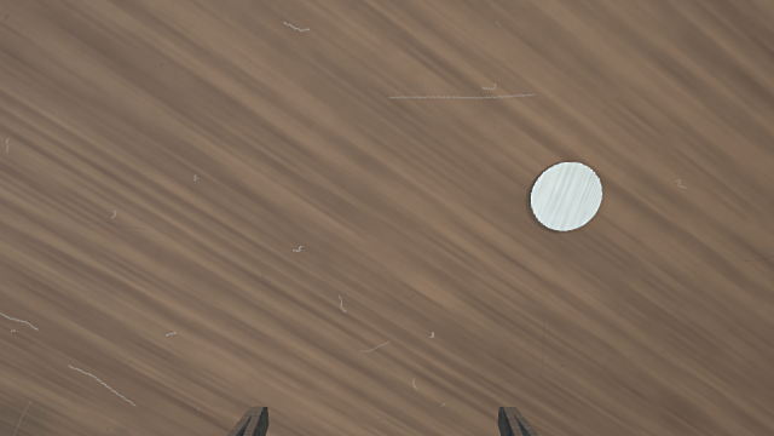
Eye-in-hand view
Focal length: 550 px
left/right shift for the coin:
6.3 cm right
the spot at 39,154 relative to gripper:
11.4 cm left, 3.6 cm up and 8.8 cm forward
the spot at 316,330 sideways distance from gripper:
2.5 cm left
